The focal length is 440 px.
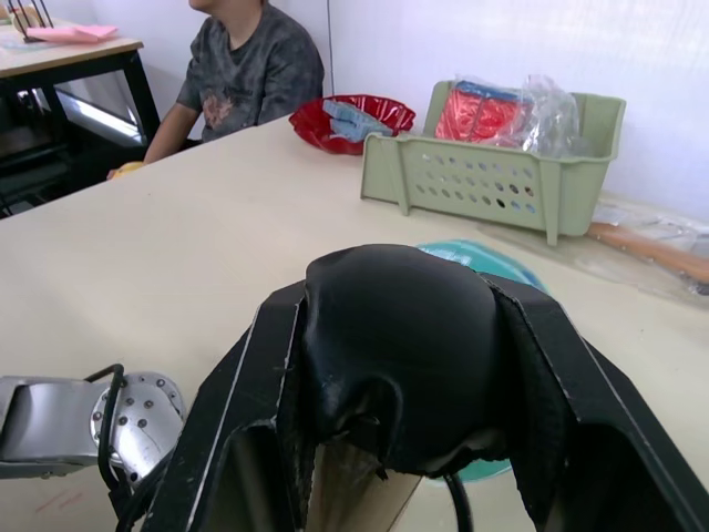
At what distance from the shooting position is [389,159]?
0.58m

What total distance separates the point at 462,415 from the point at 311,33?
116.2 centimetres

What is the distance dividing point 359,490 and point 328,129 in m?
0.79

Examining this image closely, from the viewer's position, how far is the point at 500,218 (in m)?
0.55

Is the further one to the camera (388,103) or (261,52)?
(261,52)

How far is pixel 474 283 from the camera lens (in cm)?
7.5

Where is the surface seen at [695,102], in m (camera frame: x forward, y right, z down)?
(0.573, 0.461, -0.216)

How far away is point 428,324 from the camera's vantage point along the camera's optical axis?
0.07m

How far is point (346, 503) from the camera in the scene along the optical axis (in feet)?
0.31

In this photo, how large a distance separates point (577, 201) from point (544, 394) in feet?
1.64

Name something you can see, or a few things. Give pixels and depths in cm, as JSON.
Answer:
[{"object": "black handle", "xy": [399, 355], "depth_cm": 6.2}]

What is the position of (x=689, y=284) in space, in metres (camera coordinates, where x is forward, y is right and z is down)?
(0.470, 0.372, 0.025)

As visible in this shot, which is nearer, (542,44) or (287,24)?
(542,44)

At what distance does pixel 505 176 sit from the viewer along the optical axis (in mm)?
524

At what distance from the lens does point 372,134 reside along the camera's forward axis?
57.4 cm

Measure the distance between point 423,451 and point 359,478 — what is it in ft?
0.11

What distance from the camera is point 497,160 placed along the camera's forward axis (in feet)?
1.71

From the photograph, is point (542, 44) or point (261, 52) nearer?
point (542, 44)
